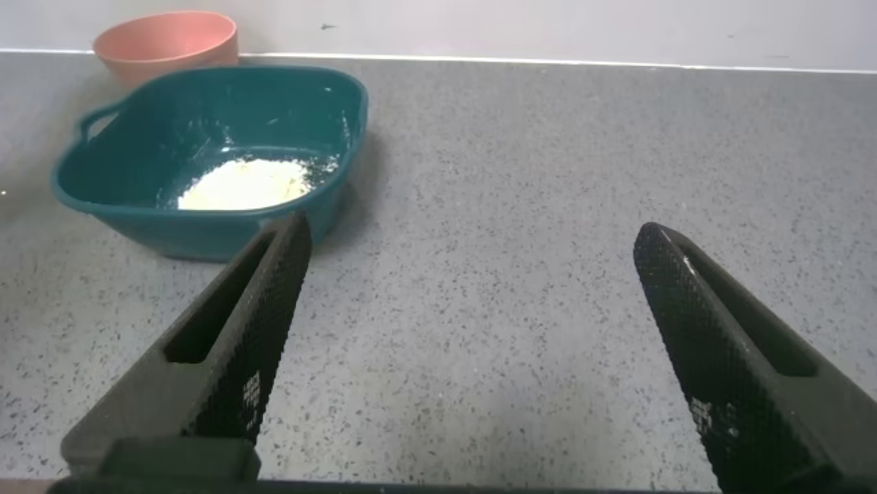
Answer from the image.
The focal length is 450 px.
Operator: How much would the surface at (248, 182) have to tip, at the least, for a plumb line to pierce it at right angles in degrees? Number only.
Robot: 4
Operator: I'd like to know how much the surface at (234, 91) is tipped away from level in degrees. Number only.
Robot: 73
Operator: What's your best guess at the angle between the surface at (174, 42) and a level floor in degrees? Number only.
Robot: 57
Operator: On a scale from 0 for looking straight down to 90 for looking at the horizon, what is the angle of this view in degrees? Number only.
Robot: 44
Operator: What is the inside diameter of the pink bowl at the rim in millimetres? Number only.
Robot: 135
